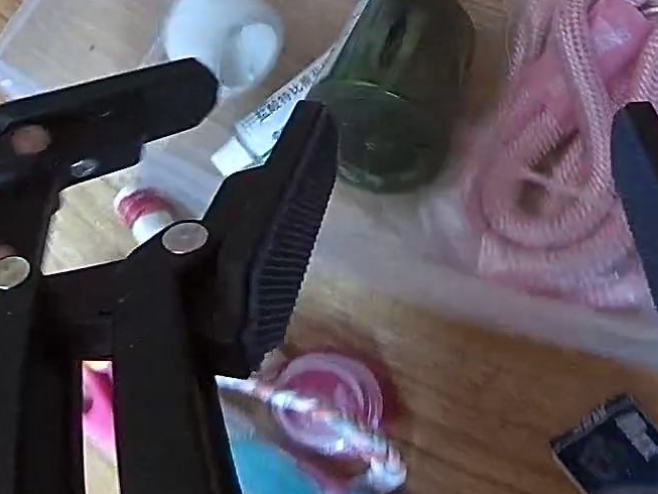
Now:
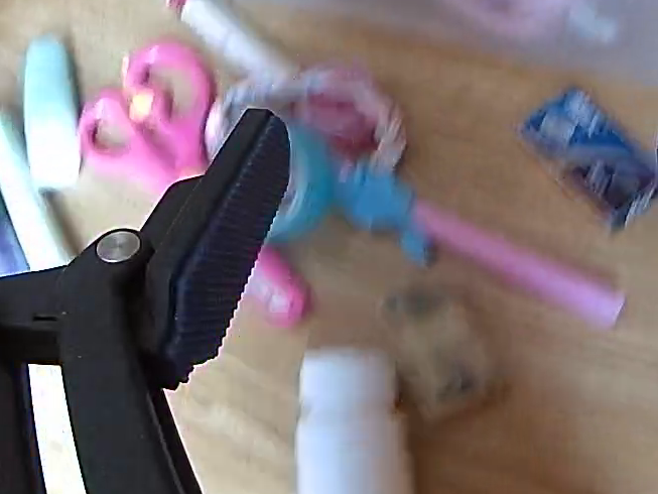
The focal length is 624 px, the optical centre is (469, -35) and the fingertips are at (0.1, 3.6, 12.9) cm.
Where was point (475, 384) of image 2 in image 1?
out of view
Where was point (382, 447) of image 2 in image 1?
out of view
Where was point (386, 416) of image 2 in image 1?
out of view
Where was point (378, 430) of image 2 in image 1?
out of view
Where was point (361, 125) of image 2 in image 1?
[350, 443]
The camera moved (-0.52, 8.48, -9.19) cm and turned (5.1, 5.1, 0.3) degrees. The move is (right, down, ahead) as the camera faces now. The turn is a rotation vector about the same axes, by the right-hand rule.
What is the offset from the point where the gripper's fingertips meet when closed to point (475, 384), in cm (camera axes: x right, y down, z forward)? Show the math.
Match in image 1: out of view, so can't triangulate
Depth ≈ 14.2 cm
Right of the camera ≈ 0.1 cm
Down from the camera ≈ 11.4 cm
Offset = (right, down, depth) - fingertips = (0.1, 11.4, 14.2) - (0.1, 3.6, 12.9) = (0.0, 7.8, 1.3) cm
Is that point where the fingertips would close? no
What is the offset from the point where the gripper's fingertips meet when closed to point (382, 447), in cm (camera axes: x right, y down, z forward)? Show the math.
Match in image 1: out of view, so can't triangulate
Depth ≈ 11.8 cm
Right of the camera ≈ -2.1 cm
Down from the camera ≈ 11.8 cm
Offset = (right, down, depth) - fingertips = (-2.1, 11.8, 11.8) - (0.1, 3.6, 12.9) = (-2.2, 8.2, -1.1) cm
Is that point where the fingertips would close? no
